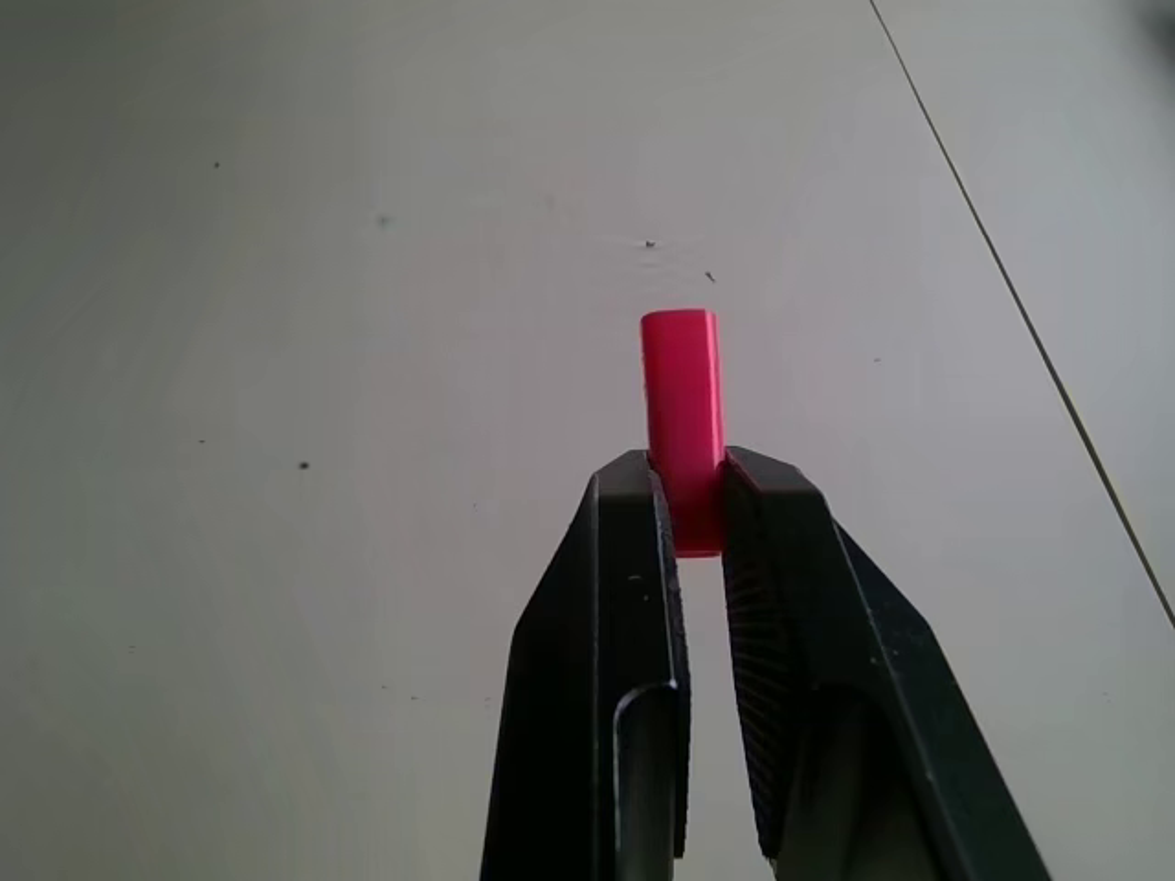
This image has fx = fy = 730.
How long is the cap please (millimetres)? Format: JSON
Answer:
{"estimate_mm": 33}
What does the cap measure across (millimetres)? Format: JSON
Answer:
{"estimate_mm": 10}
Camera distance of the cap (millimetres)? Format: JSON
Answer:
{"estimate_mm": 96}
